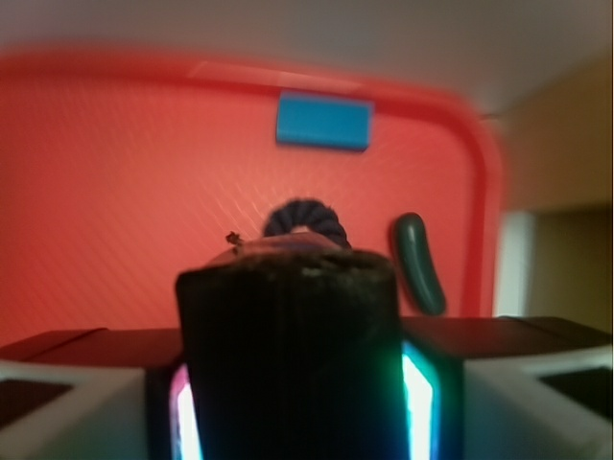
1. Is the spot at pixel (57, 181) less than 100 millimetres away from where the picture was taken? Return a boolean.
false
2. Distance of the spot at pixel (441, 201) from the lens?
248 millimetres
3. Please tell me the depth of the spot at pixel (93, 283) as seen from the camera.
219 millimetres
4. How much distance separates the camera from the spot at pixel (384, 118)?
246 millimetres
